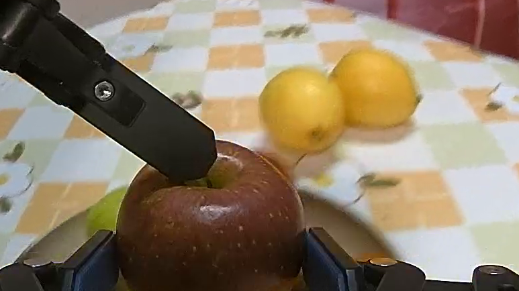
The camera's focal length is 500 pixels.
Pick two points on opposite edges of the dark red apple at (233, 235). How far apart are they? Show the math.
Real size ≈ 5.2 cm
Edges: (122, 275), (302, 212)
Size in the image = √((302 - 122)² + (275 - 212)²) = 191 px
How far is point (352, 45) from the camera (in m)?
0.49
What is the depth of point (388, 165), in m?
0.32
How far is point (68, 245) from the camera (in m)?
0.26
